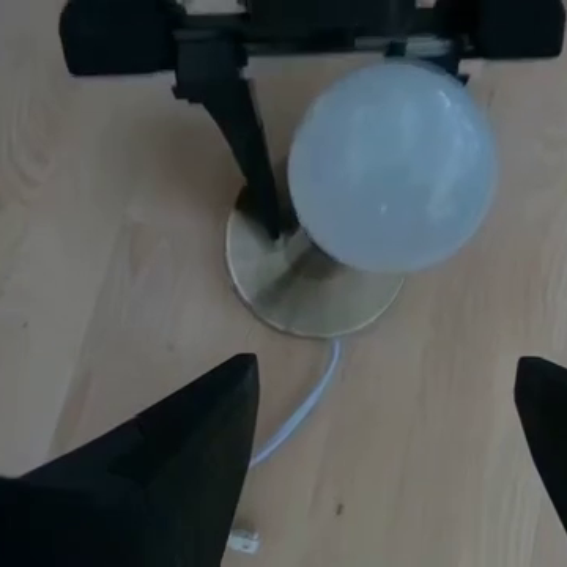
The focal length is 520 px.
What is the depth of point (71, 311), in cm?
25.0
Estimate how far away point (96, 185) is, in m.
0.26
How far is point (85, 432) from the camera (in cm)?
24.4
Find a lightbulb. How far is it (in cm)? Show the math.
Location: (392, 167)
Edge pixels: (318, 244), (468, 93)
Size in pixels = √((468 - 318)² + (244 - 93)²) = 213 px
Physical size ≈ 6.6 cm
Depth = focal length × physical size / size in pixels = 520 × 6.6 / 213 = 16.1 cm
